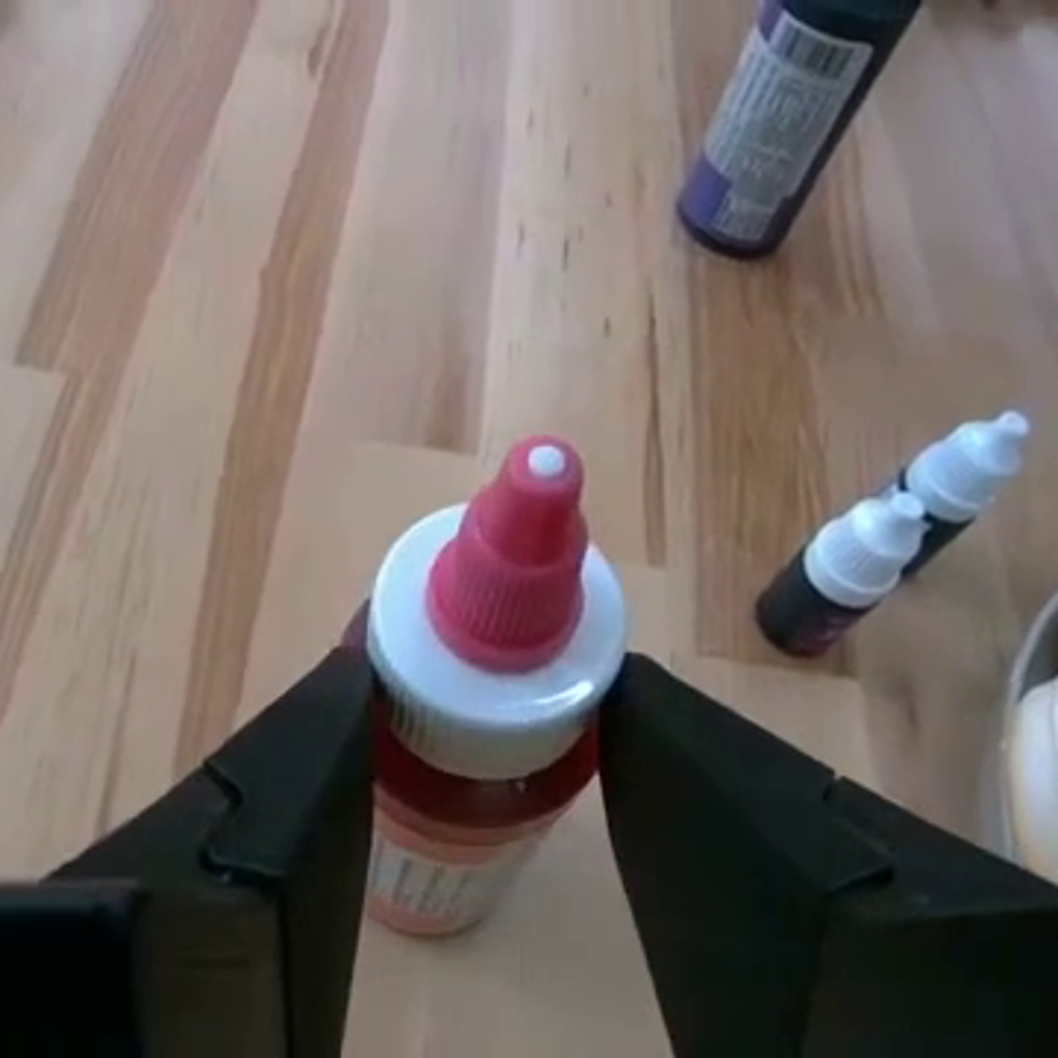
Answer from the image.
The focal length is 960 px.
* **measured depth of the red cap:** 3.5 inches
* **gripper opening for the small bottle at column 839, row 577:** 0.7 inches
